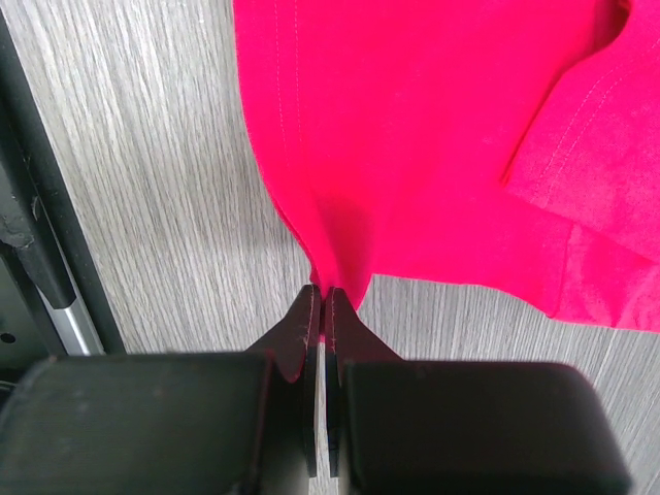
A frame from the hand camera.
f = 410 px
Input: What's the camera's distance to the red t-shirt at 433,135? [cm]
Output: 17.3 centimeters
